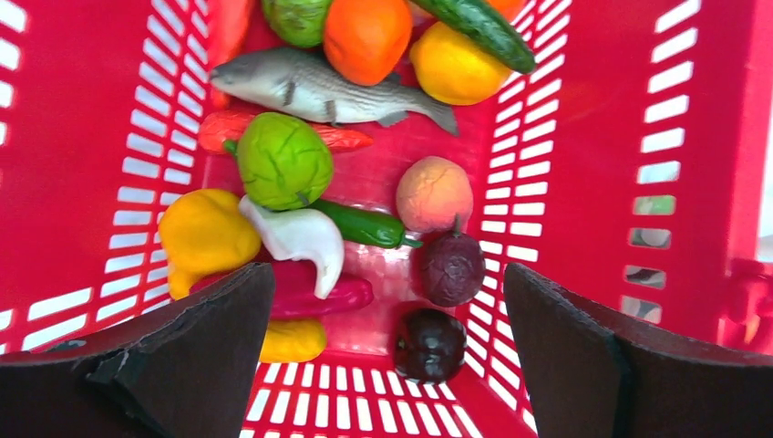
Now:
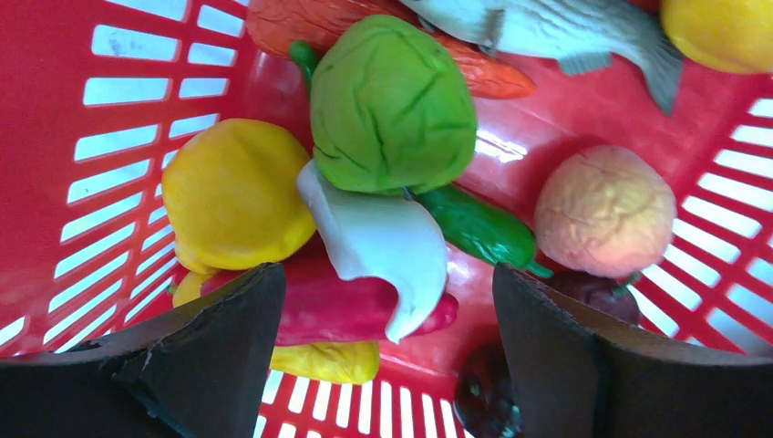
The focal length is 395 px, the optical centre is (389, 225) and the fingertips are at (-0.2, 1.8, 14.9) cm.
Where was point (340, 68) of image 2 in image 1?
[246, 137]
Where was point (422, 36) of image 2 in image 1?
[286, 116]
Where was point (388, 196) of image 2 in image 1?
[296, 208]
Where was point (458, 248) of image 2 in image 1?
[360, 244]
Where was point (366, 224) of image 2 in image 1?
[286, 224]
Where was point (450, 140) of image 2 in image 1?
[310, 157]
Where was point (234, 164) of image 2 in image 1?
[202, 208]
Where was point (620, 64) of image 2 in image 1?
[413, 115]
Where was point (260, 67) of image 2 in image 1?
[209, 165]
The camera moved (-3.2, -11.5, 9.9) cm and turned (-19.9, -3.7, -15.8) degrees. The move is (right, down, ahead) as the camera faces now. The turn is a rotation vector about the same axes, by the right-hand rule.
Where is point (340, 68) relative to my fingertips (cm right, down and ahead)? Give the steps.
Match in image 1: (246, 137)
Lens distortion: small
With the camera's turn undone = (246, 137) rotated by (19.9, 3.7, 15.8) degrees = (306, -61)
Parallax in y = -61 − 68 = -129 px
Pixels from centre = -61 − 225 = -286 px
Depth = (focal length × move down − pixels from centre × move ahead) ÷ parallax = (395 × (-11.5) − (-286) × 9.9) ÷ (-129) = (-4542.5 − (-2831.4)) ÷ (-129) = -1711.1 ÷ (-129) = 13.3 cm
Right of the camera = (x − centre x) × depth ÷ focal length = (340 − 389) × 13.3 ÷ 395 = -1.6 cm
Down from the camera = (y − centre y) × depth ÷ focal length = (68 − 225) × 13.3 ÷ 395 = -5.3 cm
From the fingertips = (right, down, depth) − fingertips = (-1.6, -5.3, 13.3) − (-0.2, 1.8, 14.9) = (-1.4, -7.1, -1.6) cm
Would the fingertips close on that exact spot? no
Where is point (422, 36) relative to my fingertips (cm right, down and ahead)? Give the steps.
Match in image 1: (286, 116)
Lens distortion: small
With the camera's turn undone = (286, 116) rotated by (19.9, 3.7, 15.8) degrees = (356, -77)
Parallax in y = -77 − 36 = -113 px
Pixels from centre = -77 − 225 = -302 px
Depth = (focal length × move down − pixels from centre × move ahead) ÷ parallax = (395 × (-11.5) − (-302) × 9.9) ÷ (-113) = (-4542.5 − (-2989.8)) ÷ (-113) = -1552.7 ÷ (-113) = 13.7 cm
Right of the camera = (x − centre x) × depth ÷ focal length = (422 − 389) × 13.7 ÷ 395 = 1.1 cm
Down from the camera = (y − centre y) × depth ÷ focal length = (36 − 225) × 13.7 ÷ 395 = -6.6 cm
From the fingertips = (right, down, depth) − fingertips = (1.1, -6.6, 13.7) − (-0.2, 1.8, 14.9) = (1.3, -8.4, -1.2) cm
Would the fingertips close on that exact spot? no
